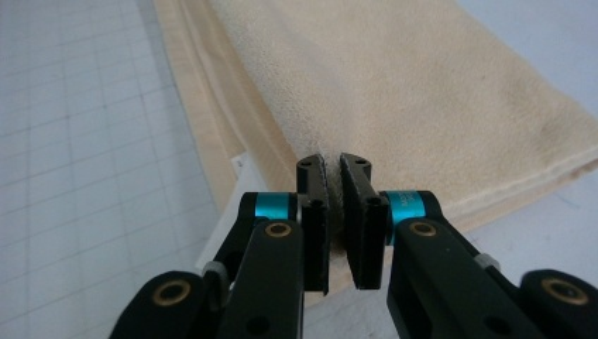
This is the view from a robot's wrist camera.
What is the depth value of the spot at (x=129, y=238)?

6.2 inches.

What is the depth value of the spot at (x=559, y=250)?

6.2 inches.

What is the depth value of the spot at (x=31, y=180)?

6.9 inches.

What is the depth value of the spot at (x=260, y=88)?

6.8 inches.

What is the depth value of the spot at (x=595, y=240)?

6.3 inches.

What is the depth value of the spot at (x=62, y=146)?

7.4 inches.

